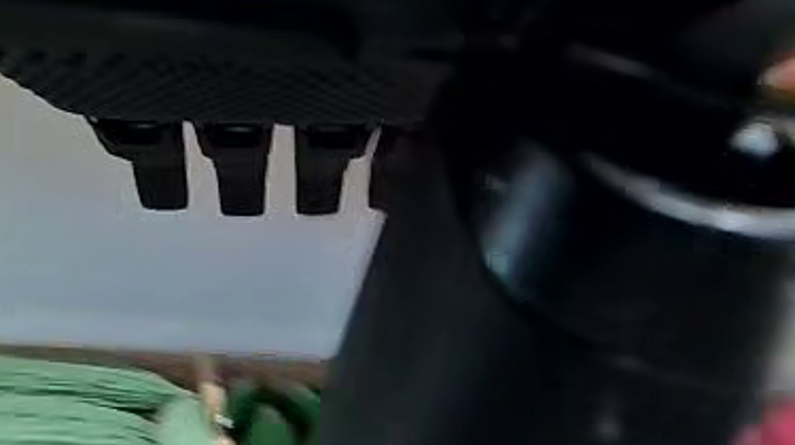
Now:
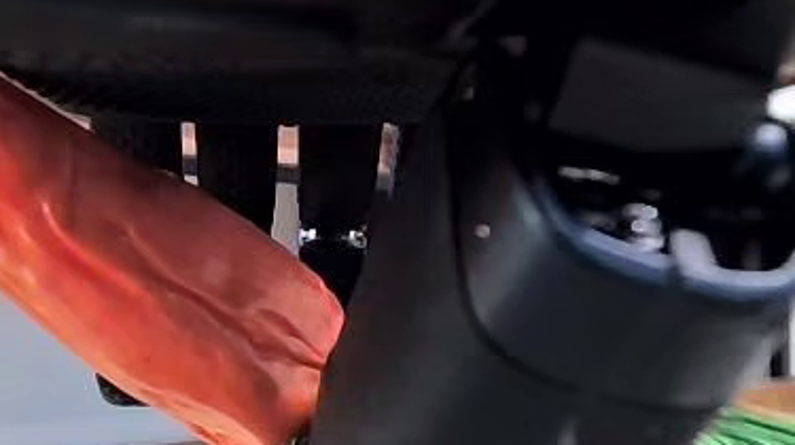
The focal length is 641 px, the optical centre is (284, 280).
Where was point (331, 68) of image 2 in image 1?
on the gripper
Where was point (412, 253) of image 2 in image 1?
on the gripper
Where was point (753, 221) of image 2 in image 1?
on the gripper
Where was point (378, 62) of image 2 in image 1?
on the gripper
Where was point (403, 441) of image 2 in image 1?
on the gripper
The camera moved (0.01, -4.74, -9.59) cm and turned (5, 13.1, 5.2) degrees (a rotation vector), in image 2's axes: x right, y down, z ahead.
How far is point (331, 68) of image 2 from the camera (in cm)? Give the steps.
Match in image 1: it moves with the camera, so can't triangulate
Estimated depth ≈ 6.3 cm
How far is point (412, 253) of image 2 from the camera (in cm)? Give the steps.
Match in image 1: it moves with the camera, so can't triangulate
Estimated depth ≈ 6.1 cm
